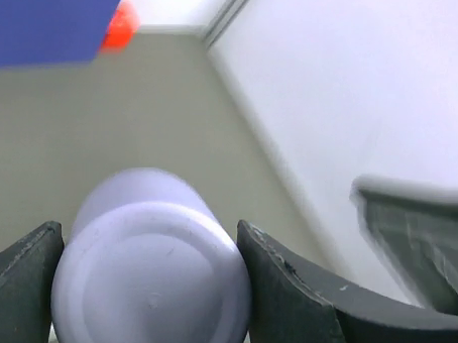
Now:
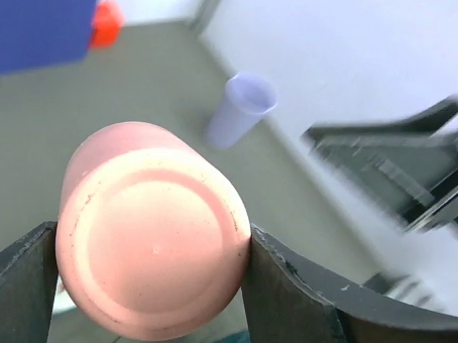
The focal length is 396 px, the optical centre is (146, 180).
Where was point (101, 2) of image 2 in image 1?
[119, 6]
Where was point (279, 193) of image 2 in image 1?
[275, 223]
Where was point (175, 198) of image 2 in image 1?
moved
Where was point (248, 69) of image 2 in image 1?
[256, 90]
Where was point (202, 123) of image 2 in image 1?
[206, 143]
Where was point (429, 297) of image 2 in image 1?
hidden
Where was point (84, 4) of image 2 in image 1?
[103, 7]
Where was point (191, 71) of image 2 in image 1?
[199, 85]
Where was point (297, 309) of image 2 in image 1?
on the gripper
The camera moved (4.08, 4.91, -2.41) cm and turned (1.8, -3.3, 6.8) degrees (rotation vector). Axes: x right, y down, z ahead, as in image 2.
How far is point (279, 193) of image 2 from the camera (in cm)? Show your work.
Match in image 1: (275, 223)
Lens distortion: small
With the camera's turn undone = (275, 223) rotated by (-1.8, 3.3, -6.8) degrees = (306, 219)
Shift in x = 306 − 279 = 27 px
Pixels from centre = 306 − 146 = 160 px
Depth = (focal length × move right − pixels from centre × move ahead) / shift = (396 × 4.08 − 160 × (-2.41)) / 27 = (1615.68 − (-385.6)) / 27 = 2001.28 / 27 = 74.1 cm
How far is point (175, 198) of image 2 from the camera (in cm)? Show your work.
Match in image 1: it moved, so can't triangulate
Depth by eye ≈ 12.1 cm
